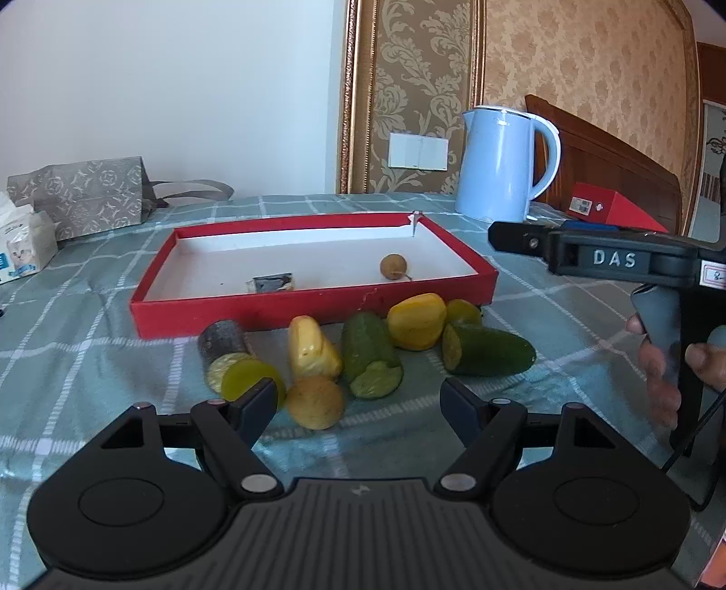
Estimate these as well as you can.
The distance from the camera to the spot at (615, 148) is 104.5 cm.
The scene depth at the spot at (552, 142) is 53.6 cm.
The spot at (197, 333) lies at roughly 23.6 cm from the camera.
